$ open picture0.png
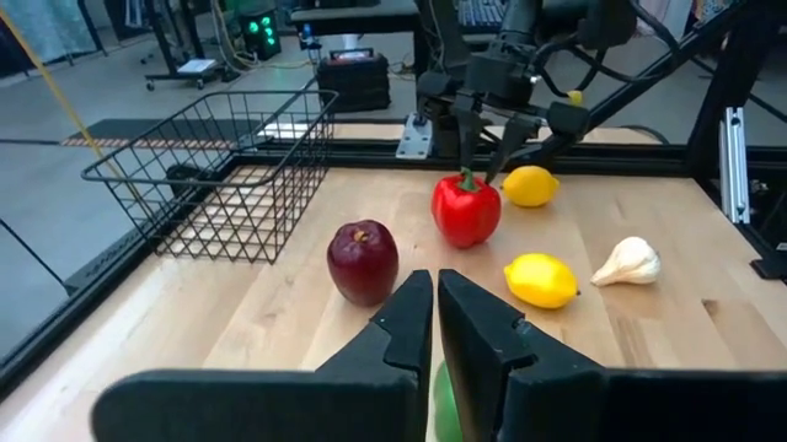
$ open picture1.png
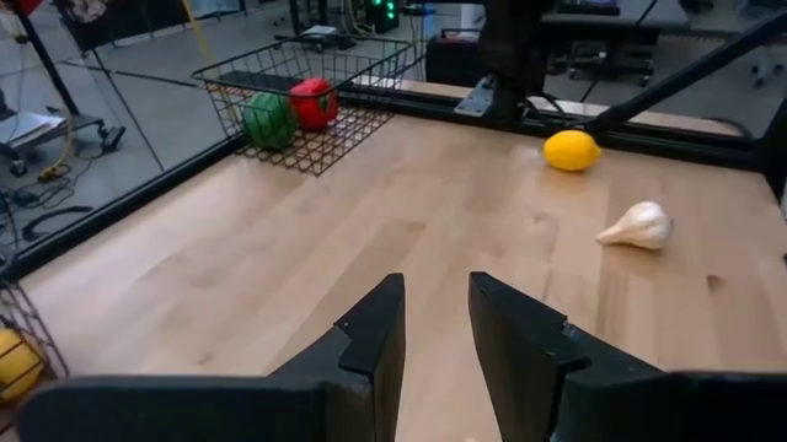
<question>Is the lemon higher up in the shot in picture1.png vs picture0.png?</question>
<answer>yes</answer>
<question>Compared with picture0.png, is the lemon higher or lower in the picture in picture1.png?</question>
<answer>higher</answer>
